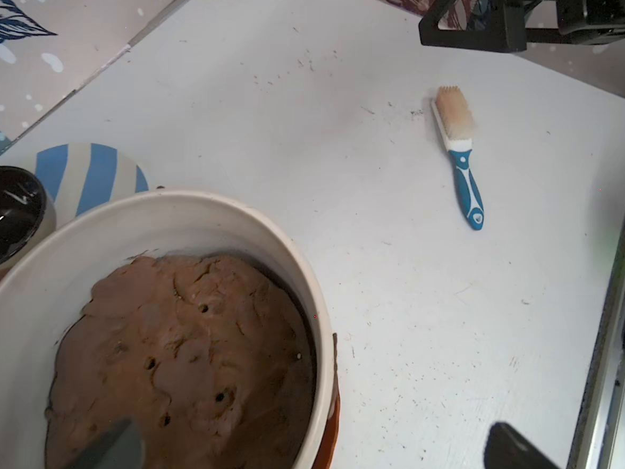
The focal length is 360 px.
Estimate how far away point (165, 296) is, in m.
0.269
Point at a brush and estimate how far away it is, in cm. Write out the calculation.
Pixel: (454, 116)
Opposite edges: (445, 86), (483, 222)
Span in the image = sqrt((483 - 445)^2 + (222 - 86)^2) = 141 px
True span ≈ 18.1 cm
Depth = focal length * true span / span in the image = 360 * 18.1 / 141 = 46.2 cm
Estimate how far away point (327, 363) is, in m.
0.188
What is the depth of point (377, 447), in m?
0.323
